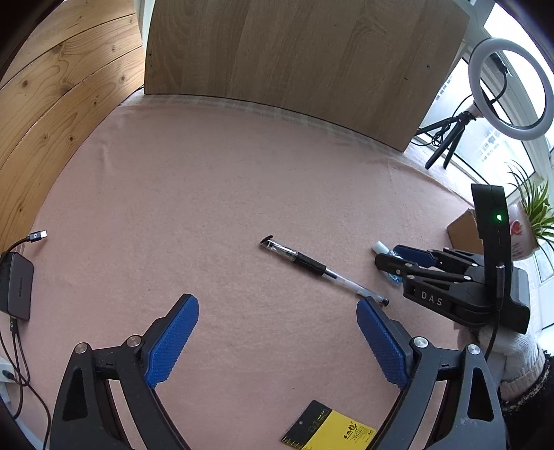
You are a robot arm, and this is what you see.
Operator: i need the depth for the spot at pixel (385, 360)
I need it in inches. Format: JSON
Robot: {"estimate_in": 3}
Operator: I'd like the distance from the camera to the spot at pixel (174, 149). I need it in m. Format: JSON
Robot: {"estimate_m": 0.23}
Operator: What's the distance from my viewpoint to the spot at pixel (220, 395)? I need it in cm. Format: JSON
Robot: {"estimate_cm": 13}
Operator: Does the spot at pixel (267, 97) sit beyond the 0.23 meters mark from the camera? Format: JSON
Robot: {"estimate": true}
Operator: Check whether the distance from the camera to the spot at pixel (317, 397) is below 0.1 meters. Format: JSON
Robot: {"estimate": false}
